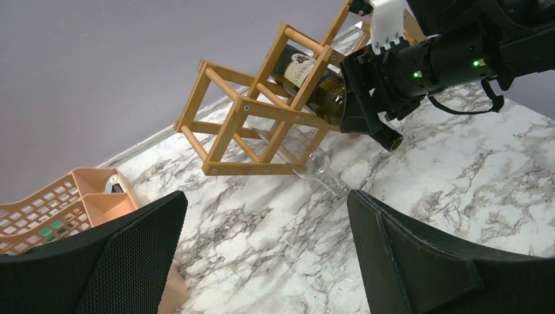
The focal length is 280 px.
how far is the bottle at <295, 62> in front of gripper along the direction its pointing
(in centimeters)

36.0 cm

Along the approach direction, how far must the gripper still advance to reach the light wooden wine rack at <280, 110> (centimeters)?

24.0 cm

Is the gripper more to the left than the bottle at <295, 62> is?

yep

